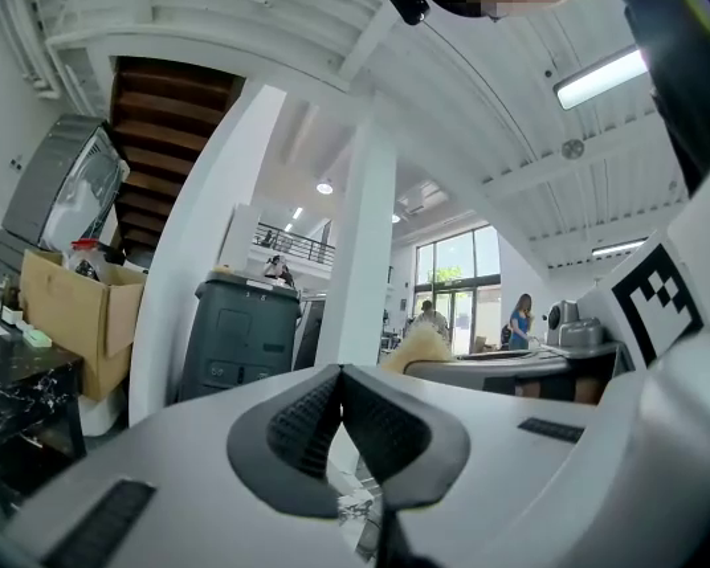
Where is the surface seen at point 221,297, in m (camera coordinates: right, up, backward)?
(-0.632, -0.073, -0.842)

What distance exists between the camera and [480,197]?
203.8 cm

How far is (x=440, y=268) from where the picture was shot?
6309 millimetres

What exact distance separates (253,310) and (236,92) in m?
1.68

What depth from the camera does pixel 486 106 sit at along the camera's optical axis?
1.12 meters

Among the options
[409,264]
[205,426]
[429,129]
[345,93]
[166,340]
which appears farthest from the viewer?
[409,264]

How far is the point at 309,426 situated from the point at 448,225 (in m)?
6.66

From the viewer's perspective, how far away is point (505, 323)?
4.58m

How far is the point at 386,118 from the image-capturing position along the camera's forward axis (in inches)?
45.02

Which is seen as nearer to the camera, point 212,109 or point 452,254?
point 212,109

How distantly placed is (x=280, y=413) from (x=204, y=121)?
2.09 meters

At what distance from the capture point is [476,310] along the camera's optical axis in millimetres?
5417

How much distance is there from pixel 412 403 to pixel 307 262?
18.841 feet

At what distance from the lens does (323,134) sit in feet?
9.93

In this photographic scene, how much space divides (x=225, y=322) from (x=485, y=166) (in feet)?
8.60

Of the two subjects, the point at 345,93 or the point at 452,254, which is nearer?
the point at 345,93

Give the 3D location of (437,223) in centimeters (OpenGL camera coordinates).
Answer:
(248.2, 177.7, -560.9)

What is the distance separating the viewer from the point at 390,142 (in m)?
1.12

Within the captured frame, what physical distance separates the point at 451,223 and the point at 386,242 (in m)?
5.72

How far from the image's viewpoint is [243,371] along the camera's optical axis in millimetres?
855

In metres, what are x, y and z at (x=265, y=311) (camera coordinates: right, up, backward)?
(-0.448, -0.146, -0.953)

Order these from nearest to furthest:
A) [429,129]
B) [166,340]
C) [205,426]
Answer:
[205,426]
[166,340]
[429,129]

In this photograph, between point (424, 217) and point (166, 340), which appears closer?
point (166, 340)
